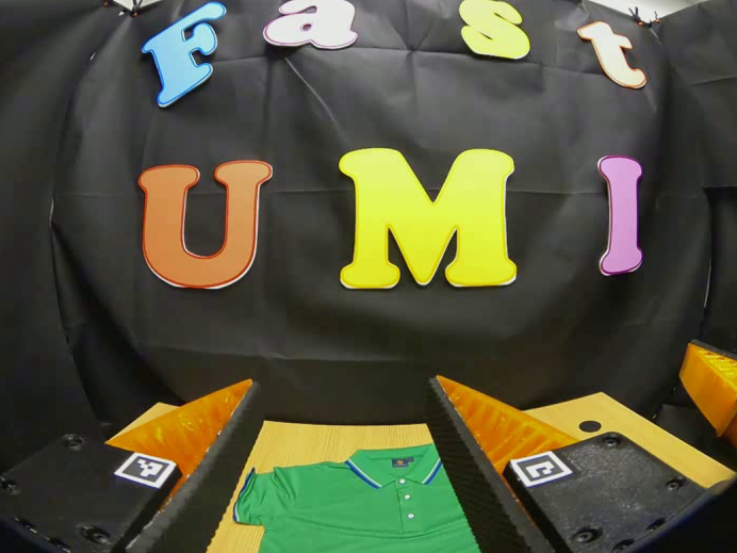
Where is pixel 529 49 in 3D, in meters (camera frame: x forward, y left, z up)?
(0.602, -0.424, 0.633)

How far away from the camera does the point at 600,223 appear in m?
0.591

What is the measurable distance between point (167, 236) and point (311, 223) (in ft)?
1.027

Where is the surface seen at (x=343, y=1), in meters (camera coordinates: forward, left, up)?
(0.571, 0.050, 0.760)

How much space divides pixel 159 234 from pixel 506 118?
80.4 centimetres

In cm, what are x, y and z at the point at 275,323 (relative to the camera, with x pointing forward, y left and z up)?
(64.4, 18.1, -10.7)

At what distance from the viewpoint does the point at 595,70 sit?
1.847 feet

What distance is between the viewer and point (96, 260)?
22.76 inches

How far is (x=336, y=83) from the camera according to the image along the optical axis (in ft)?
1.978

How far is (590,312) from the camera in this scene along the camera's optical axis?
25.24 inches

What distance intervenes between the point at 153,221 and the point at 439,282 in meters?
0.613

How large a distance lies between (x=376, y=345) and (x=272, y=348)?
207 millimetres

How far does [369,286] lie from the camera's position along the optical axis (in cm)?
64.3

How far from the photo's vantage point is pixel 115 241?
59.9cm

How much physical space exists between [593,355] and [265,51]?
3.645ft

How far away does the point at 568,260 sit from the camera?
611 mm

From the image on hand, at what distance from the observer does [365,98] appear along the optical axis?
0.610 meters

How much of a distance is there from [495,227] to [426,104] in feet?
1.055
